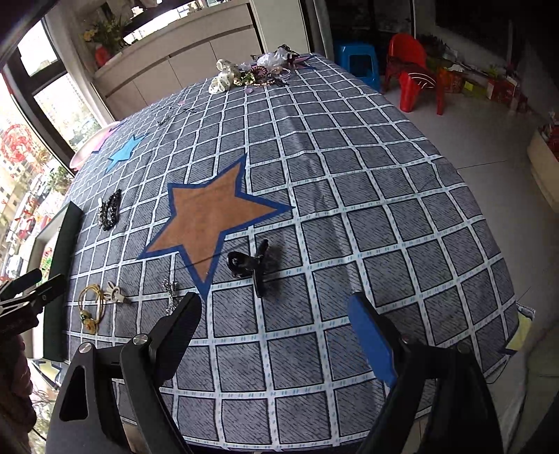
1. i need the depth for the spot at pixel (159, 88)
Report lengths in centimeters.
102.9
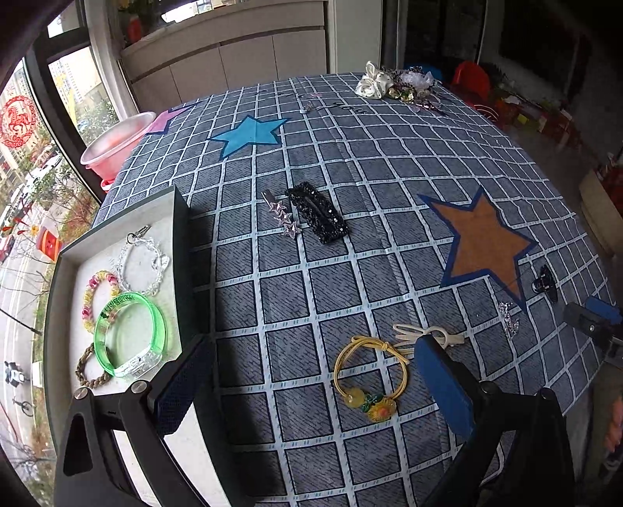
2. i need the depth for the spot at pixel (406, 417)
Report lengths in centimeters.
13.0
